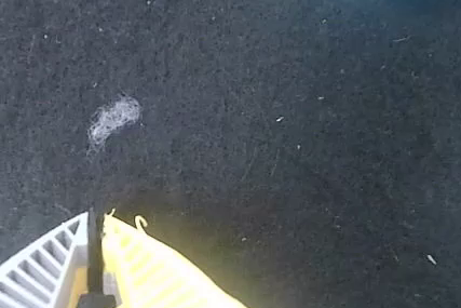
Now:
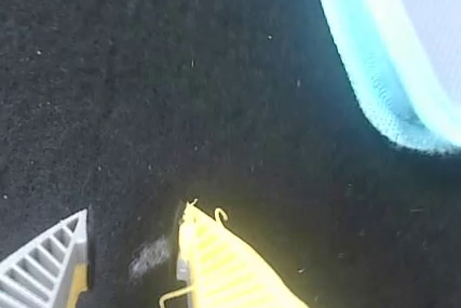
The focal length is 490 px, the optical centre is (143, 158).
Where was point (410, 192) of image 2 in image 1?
[392, 19]
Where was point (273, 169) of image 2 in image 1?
[236, 15]
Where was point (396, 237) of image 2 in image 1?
[382, 69]
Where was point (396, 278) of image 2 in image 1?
[387, 113]
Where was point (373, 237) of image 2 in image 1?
[355, 73]
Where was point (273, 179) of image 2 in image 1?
[238, 27]
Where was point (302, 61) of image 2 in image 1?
out of view
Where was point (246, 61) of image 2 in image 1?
out of view
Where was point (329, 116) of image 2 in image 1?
out of view
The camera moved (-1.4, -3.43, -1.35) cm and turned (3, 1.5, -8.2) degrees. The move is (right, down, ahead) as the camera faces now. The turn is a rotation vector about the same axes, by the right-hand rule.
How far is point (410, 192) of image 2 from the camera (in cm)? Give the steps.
Match in image 1: (392, 19)
Lens distortion: small
With the camera's turn undone = (392, 19) rotated by (-3, -1.5, 8.2) degrees = (388, 83)
Parallax in y = 83 - 192 = -109 px
Pixels from centre = 83 - 158 = -75 px
Depth = (focal length * move down - pixels from centre * move ahead) / parallax = (490 * (-3.43) - (-75) * (-1.35)) / (-109) = (-1680.7 - 101.25) / (-109) = -1781.95 / (-109) = 16.3 cm
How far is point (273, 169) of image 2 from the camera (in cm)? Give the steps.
Match in image 1: (236, 15)
Lens distortion: small
With the camera's turn undone = (236, 15) rotated by (-3, -1.5, 8.2) degrees = (239, 56)
Parallax in y = 56 - 169 = -113 px
Pixels from centre = 56 - 158 = -102 px
Depth = (focal length * move down - pixels from centre * move ahead) / parallax = (490 * (-3.43) - (-102) * (-1.35)) / (-113) = (-1680.7 - 137.7) / (-113) = -1818.4 / (-113) = 16.1 cm
